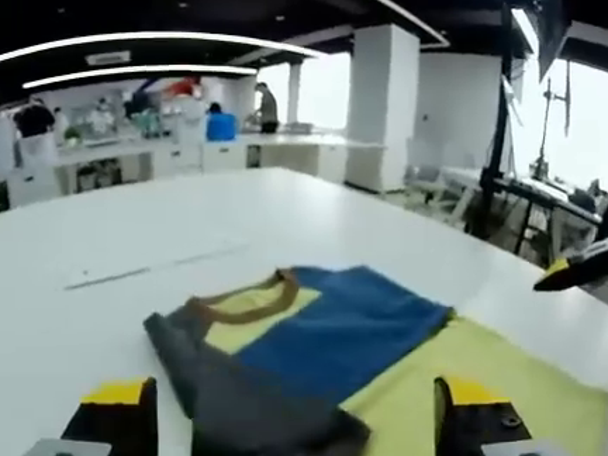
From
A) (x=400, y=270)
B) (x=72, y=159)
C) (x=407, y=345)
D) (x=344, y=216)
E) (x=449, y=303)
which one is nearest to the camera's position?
(x=407, y=345)

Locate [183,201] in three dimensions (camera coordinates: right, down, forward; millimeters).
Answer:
(-284, -66, 669)

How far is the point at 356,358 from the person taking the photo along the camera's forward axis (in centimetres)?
24.9

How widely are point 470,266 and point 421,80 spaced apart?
4675 mm

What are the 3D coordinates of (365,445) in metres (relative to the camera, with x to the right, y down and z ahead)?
(0.042, 0.142, 0.156)

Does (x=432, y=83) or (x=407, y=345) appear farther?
(x=432, y=83)

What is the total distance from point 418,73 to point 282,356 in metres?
5.04

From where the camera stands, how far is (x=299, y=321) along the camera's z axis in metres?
0.29

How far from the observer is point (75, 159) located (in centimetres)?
170.8

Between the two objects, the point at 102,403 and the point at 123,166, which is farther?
the point at 123,166

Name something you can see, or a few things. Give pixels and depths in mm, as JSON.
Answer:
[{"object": "brown-trimmed collar", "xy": [247, 299], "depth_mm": 316}]

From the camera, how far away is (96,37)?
9.372 feet

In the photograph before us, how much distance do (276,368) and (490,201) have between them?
0.76 metres

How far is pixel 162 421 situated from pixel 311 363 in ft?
0.44

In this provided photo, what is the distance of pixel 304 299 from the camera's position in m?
0.33

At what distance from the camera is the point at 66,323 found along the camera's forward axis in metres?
0.24

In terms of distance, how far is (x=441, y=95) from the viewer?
3.92m

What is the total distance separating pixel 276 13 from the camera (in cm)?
352.8
